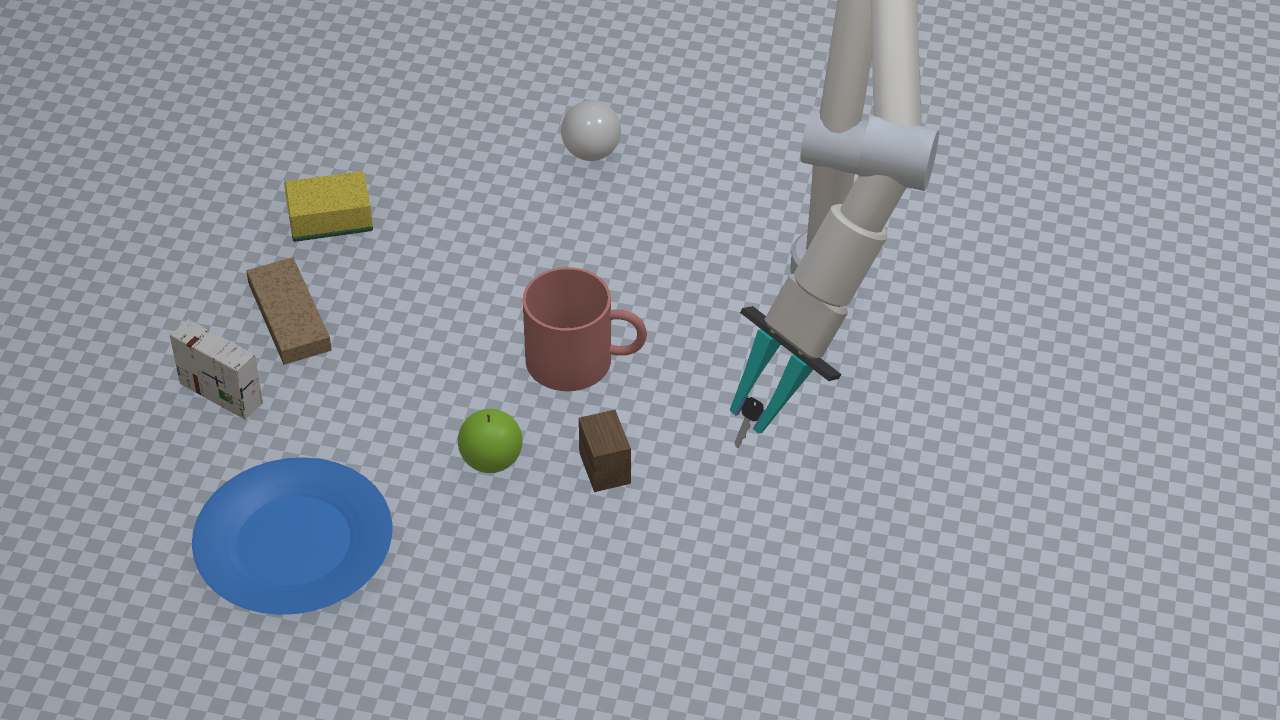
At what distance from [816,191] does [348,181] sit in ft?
1.678

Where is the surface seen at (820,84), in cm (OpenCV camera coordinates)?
(20.8, -31.7, 263.7)

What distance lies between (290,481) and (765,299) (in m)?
0.536

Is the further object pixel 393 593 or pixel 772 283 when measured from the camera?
pixel 772 283

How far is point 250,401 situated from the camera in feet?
7.474

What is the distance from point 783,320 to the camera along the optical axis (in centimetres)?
209.0

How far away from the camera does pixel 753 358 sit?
2117 millimetres

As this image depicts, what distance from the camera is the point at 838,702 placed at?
2.063 m

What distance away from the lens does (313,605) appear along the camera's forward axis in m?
2.115

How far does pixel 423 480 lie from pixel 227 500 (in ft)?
0.620

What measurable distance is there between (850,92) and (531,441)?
0.465 meters

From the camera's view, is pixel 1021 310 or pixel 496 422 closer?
pixel 496 422

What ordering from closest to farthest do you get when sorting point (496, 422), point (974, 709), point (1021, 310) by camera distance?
point (974, 709) < point (496, 422) < point (1021, 310)

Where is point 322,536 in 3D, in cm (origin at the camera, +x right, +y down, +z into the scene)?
(-30.2, 16.8, 218.2)

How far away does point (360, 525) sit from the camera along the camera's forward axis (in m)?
2.185

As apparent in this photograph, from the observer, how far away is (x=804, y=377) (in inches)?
82.83

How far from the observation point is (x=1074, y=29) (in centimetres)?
270.7
